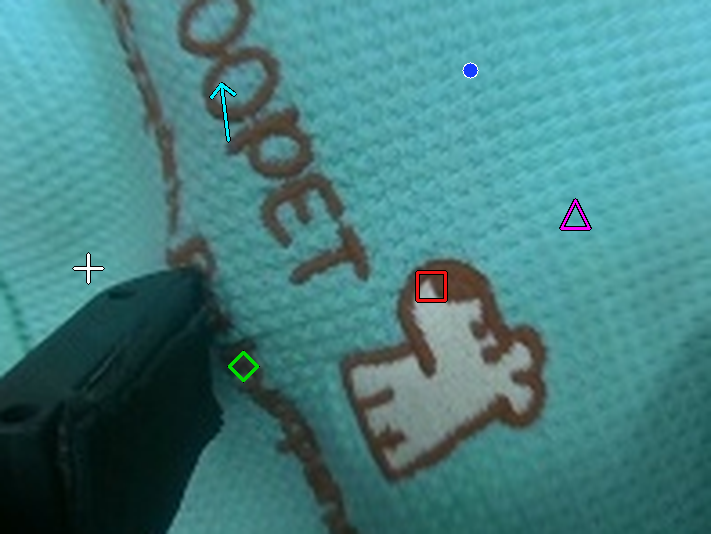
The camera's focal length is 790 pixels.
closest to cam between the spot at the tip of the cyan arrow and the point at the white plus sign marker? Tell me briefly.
Pretty sure it's the spot at the tip of the cyan arrow.
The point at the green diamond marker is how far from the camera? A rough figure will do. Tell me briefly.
Close to 10 cm.
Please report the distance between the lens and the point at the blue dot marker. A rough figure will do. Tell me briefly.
Approximately 9 cm.
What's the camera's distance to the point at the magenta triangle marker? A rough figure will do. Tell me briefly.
It's 9 cm away.
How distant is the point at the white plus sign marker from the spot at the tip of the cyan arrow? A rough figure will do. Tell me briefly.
Around 4 cm.
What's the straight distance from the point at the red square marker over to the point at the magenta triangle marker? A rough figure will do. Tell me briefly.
2 cm
